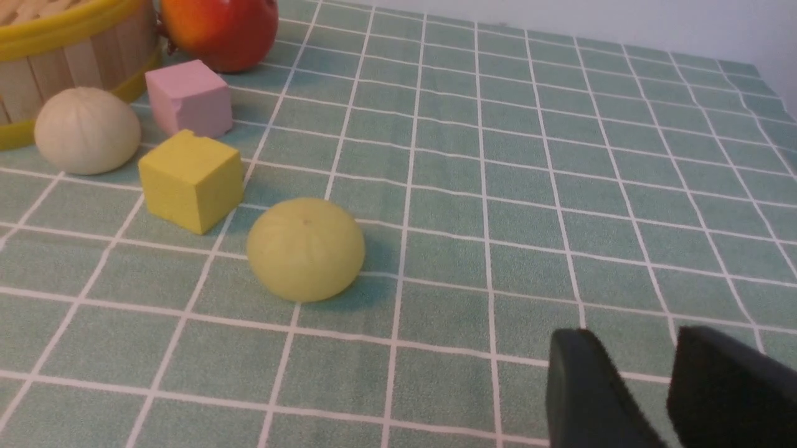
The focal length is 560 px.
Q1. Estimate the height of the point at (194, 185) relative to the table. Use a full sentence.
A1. Relative to the table, the height of the point at (194, 185) is 3.4 centimetres.

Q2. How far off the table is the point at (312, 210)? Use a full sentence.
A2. Relative to the table, the height of the point at (312, 210) is 3.6 centimetres.

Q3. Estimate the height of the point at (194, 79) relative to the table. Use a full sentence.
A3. The point at (194, 79) is 3.6 centimetres above the table.

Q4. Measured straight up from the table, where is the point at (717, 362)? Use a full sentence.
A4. The point at (717, 362) is 14.1 centimetres above the table.

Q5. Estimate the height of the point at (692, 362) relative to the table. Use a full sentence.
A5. Measured up from the table, the point at (692, 362) is at 13.5 centimetres.

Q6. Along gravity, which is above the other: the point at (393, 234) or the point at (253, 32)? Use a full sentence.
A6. The one that's higher is the point at (253, 32).

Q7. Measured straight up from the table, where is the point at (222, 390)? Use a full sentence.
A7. Measured up from the table, the point at (222, 390) is at 0.0 centimetres.

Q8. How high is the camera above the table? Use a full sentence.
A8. The lens's height over the table is 22.0 centimetres.

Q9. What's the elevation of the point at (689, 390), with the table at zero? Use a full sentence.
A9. The point at (689, 390) is 13.0 centimetres above the table.

